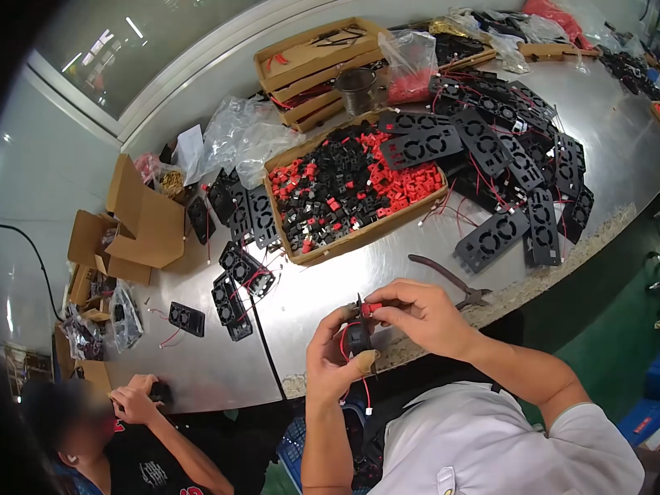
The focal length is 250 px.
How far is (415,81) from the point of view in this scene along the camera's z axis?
1.506 feet

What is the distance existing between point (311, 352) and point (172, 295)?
0.47 metres

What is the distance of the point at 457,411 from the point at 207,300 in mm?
544

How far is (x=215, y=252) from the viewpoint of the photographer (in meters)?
0.54

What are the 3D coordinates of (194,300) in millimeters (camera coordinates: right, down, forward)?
(-326, 122, 529)

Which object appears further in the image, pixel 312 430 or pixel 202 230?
pixel 202 230

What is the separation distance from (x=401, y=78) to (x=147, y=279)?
87.0 cm

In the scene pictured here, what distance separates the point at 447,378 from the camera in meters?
0.47

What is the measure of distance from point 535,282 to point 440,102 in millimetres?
422

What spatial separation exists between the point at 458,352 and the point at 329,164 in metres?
0.38

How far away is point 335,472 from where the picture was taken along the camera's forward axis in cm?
29.7

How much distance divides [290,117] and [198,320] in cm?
50.2

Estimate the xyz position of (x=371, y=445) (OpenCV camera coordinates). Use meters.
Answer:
(0.083, 0.485, 0.473)

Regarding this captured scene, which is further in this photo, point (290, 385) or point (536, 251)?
point (290, 385)

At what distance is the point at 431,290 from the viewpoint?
25.0 cm

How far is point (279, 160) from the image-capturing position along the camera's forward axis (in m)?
0.53

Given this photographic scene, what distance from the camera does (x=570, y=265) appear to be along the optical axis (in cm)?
29.8

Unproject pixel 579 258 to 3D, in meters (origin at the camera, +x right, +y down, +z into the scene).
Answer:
(0.453, 0.017, 0.293)

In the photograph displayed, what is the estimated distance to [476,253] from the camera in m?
0.35

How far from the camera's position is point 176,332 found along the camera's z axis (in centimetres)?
52.0
